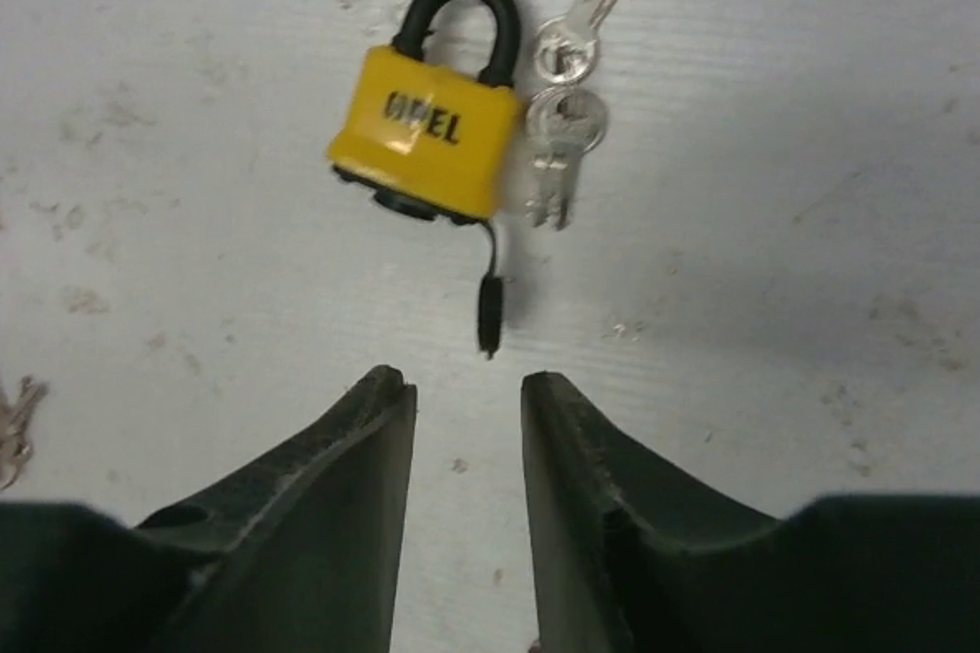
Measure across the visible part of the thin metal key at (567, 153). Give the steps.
True size ≈ 3.9 cm
Endpoints: (567, 87), (567, 222)
Size in the image = 222 − 87 = 135 px
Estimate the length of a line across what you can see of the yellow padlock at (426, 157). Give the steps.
True size ≈ 4.8 cm
Endpoints: (327, 149), (502, 164)
Size in the image = √((502 − 327)² + (164 − 149)²) = 176 px
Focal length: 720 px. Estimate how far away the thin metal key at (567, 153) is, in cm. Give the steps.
Depth = focal length × true size / size in the image = 720 × 3.9 / 135 = 20.8 cm
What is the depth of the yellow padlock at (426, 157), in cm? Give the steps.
Depth = focal length × true size / size in the image = 720 × 4.8 / 176 = 19.6 cm
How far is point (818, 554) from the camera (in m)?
0.03
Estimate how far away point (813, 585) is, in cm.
3.2
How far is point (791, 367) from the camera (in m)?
0.21
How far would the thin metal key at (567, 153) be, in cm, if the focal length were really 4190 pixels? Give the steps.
Depth = focal length × true size / size in the image = 4190 × 3.9 / 135 = 121.0 cm
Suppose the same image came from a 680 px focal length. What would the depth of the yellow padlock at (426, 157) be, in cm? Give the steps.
Depth = focal length × true size / size in the image = 680 × 4.8 / 176 = 18.5 cm
